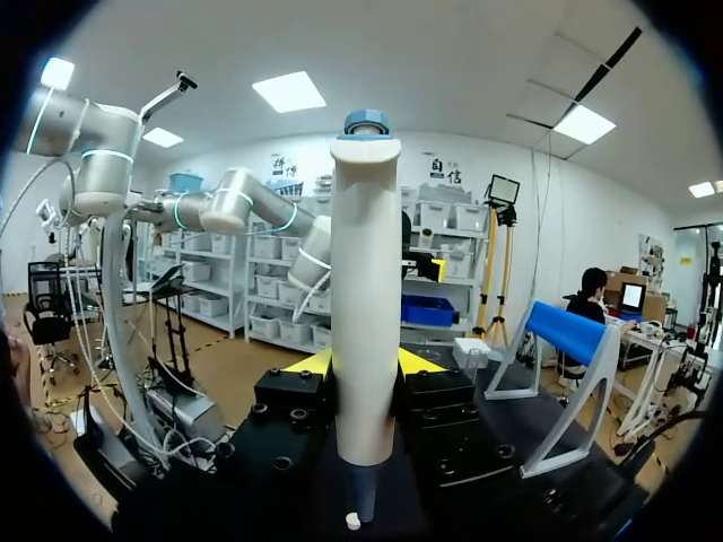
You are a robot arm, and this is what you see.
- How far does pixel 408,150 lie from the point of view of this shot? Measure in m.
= 2.53
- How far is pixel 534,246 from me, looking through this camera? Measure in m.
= 2.28
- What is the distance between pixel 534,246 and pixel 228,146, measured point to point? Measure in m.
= 4.53
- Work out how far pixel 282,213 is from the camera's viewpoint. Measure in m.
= 0.72
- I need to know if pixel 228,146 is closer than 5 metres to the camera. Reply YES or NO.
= YES
